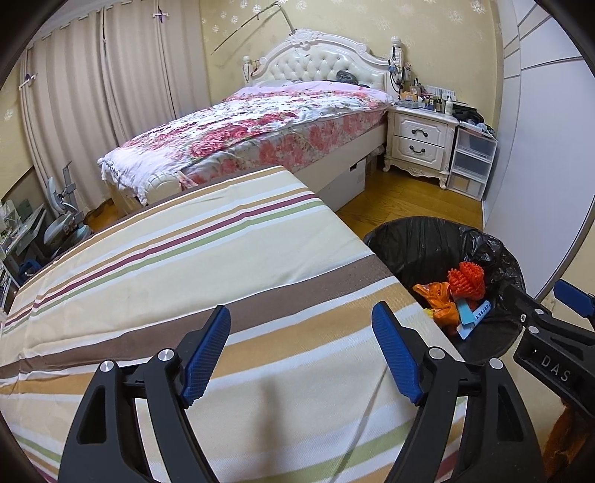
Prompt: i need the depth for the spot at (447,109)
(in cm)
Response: 123.0 cm from the camera.

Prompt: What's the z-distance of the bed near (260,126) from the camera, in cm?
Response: About 70.2 cm from the camera.

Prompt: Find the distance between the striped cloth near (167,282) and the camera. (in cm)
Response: The camera is 20.4 cm from the striped cloth near (167,282).

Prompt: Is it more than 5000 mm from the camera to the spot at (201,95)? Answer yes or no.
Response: no

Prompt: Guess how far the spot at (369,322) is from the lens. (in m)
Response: It's 0.155 m away.

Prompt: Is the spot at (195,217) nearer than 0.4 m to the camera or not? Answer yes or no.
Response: yes

